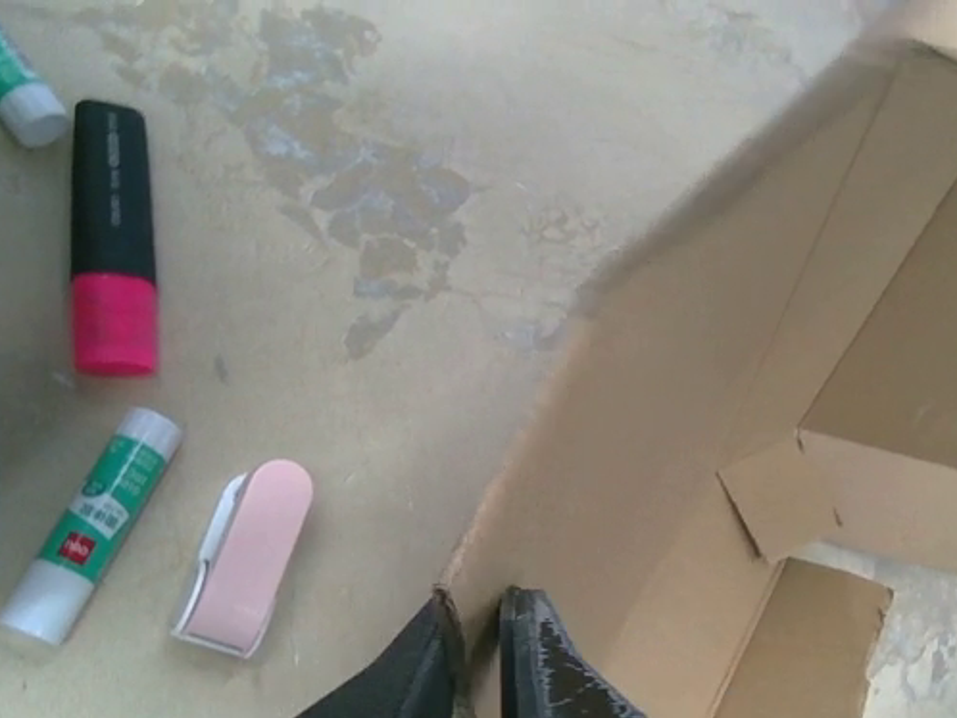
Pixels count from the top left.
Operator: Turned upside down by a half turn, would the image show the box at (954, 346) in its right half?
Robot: no
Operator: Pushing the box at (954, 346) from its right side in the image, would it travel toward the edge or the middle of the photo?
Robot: the middle
